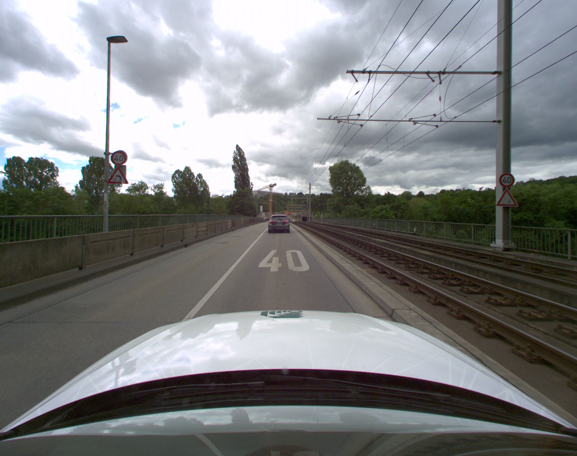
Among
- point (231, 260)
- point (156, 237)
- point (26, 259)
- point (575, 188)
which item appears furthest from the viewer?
point (575, 188)

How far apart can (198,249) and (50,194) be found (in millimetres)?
95126

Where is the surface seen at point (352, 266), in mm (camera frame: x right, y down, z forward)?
(1634, 964, 6788)

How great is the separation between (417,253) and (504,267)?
2.64m

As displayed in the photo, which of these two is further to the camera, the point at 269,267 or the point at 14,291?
the point at 269,267

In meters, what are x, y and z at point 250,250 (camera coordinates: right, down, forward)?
(-1.61, 0.92, 10.56)

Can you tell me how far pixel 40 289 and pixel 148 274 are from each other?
80.6 inches

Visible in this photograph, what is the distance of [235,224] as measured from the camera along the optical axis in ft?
89.6

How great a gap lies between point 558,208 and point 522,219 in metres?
8.34

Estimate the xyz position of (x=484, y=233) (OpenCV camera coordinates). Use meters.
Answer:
(9.13, 0.22, 12.49)

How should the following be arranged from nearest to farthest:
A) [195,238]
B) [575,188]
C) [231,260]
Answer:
1. [231,260]
2. [195,238]
3. [575,188]

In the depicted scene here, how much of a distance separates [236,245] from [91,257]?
21.1 feet

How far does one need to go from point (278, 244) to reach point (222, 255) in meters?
3.86

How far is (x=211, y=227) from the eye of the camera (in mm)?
17533

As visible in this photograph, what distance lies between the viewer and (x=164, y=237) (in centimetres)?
1028

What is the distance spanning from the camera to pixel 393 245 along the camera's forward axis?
1151 cm

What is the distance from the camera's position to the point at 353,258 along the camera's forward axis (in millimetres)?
9139

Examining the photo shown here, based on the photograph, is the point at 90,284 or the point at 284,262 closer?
the point at 90,284

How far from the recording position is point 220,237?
1648cm

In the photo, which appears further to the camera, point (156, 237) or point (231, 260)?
point (156, 237)

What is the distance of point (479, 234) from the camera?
41.6 feet

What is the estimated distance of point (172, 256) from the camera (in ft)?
29.6

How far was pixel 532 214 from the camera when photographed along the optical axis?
74667 mm
